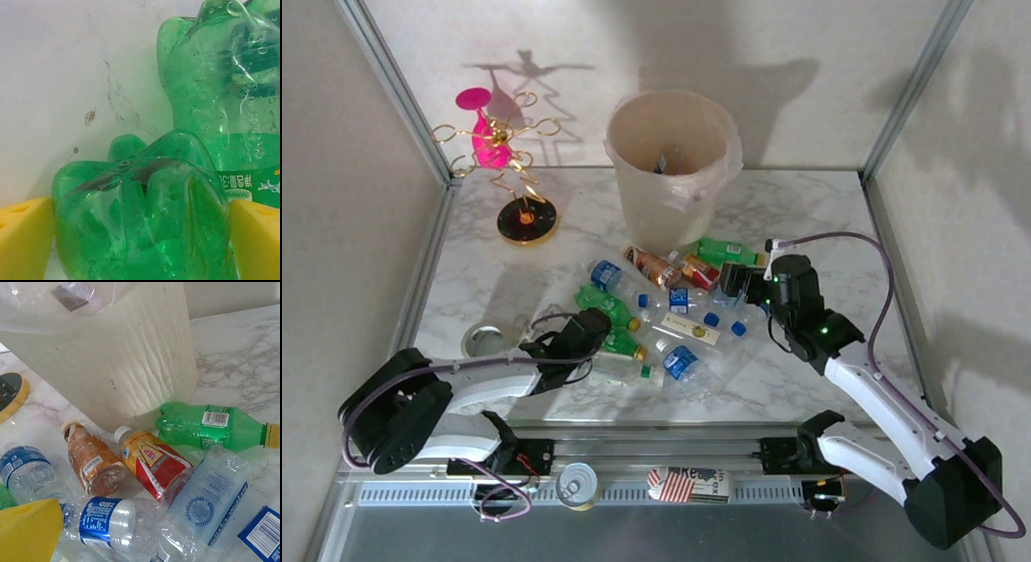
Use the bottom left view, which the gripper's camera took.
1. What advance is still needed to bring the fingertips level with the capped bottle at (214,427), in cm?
18.1
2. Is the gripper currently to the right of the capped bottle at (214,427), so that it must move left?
no
